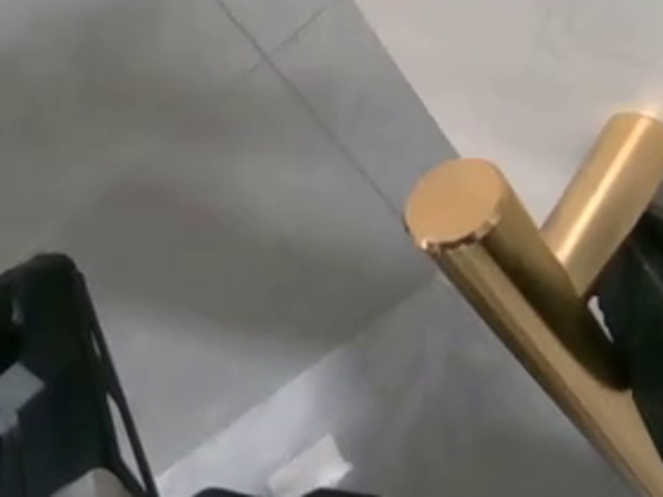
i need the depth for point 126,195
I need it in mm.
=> 715 mm.
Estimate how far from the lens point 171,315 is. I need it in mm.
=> 844 mm.
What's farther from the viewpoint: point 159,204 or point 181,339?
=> Point 181,339.
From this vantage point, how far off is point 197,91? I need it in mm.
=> 665 mm.
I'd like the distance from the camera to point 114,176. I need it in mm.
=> 696 mm.
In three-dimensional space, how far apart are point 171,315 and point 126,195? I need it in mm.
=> 181 mm.
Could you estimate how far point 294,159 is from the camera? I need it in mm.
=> 763 mm.
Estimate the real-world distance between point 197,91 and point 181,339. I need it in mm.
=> 326 mm.
